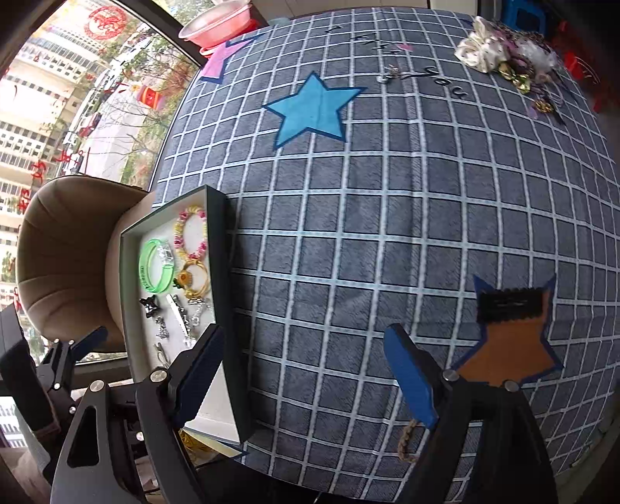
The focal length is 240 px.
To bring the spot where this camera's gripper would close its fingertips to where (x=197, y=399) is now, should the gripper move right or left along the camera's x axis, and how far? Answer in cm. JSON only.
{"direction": "left", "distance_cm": 4.2}

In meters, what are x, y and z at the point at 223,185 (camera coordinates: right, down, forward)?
(-0.107, -0.105, 0.292)

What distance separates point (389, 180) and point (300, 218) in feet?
0.329

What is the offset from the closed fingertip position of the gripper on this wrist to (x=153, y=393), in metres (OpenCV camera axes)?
(-0.051, 0.006, -0.070)

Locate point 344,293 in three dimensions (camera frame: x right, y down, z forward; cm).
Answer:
(3.9, 2.8, 22.3)

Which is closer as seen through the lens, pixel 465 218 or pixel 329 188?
pixel 465 218

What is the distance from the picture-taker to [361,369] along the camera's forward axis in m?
0.209

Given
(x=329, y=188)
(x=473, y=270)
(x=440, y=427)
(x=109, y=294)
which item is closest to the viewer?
(x=440, y=427)

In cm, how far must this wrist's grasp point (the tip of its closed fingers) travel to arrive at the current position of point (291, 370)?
13.1

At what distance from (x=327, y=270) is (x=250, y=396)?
17.7cm

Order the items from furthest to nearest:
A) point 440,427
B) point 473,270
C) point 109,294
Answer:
point 109,294 → point 473,270 → point 440,427

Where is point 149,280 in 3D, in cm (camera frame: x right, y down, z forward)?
(-24.5, 2.5, 32.0)

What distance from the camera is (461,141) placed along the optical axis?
0.188m

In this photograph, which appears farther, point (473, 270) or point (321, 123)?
point (321, 123)

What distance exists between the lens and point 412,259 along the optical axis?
0.665ft

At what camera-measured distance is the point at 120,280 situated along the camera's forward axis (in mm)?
310

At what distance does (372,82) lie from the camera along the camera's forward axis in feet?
0.751

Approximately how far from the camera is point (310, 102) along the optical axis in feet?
0.845

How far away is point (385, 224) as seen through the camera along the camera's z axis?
0.214m

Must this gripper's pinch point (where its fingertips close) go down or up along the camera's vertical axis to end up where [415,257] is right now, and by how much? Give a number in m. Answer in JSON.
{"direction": "up", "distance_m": 0.043}

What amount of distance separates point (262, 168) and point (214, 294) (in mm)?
158

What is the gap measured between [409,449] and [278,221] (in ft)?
0.959

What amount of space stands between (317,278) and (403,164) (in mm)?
146

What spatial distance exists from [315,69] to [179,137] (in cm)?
26.5

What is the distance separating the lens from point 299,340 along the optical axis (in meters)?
0.235

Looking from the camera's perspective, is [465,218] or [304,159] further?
[304,159]

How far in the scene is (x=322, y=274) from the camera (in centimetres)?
23.2
